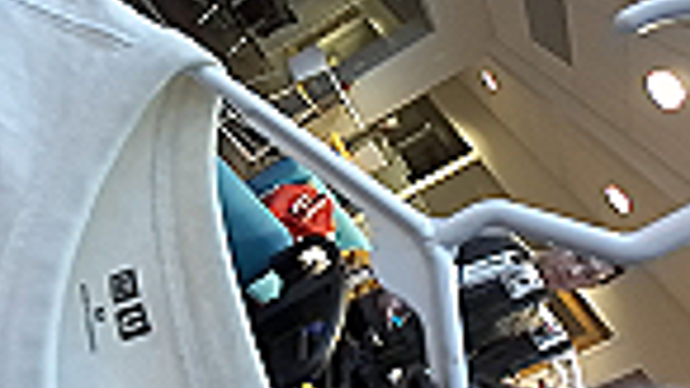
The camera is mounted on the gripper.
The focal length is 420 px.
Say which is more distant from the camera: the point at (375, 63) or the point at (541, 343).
The point at (375, 63) lies farther out.

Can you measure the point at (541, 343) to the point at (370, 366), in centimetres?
They're about 52 cm apart.

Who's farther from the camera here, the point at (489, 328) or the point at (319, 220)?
Probably the point at (319, 220).

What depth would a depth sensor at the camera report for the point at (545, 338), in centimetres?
About 124 cm from the camera.

